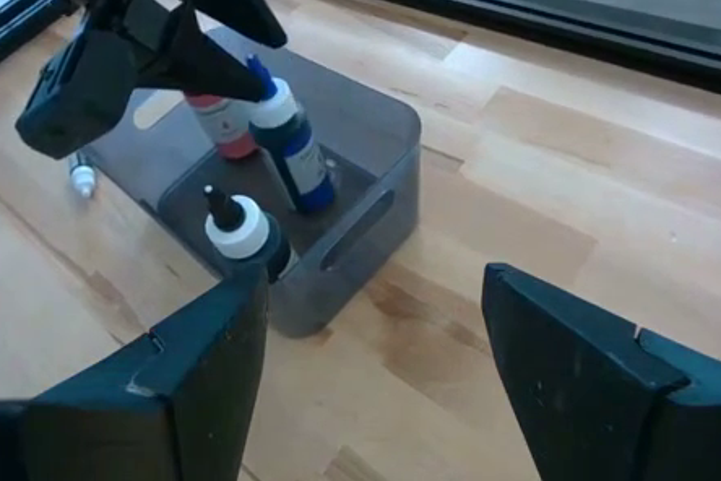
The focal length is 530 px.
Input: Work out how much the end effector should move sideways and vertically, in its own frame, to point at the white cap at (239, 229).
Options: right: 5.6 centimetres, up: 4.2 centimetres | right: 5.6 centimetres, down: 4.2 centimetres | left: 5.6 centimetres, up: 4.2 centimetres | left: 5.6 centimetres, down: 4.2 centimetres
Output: left: 5.6 centimetres, down: 4.2 centimetres
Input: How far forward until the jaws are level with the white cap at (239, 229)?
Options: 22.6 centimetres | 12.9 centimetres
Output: 12.9 centimetres
